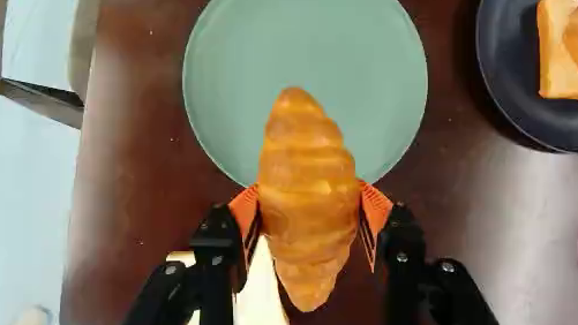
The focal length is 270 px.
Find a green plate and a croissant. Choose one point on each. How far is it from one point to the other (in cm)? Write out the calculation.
Green plate: at (308, 23), depth: about 29.0 cm
Croissant: at (306, 182), depth: about 14.8 cm
Difference in the image plane: about 15.4 cm
Depth difference = 29.0 - 14.8 = 14.2 cm
Distance = sqrt(difference in the image plane^2 + depth difference^2) = sqrt(15.4^2 + 14.2^2) = 20.9 cm
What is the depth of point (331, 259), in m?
0.16
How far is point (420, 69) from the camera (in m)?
0.29
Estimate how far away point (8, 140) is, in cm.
99.8
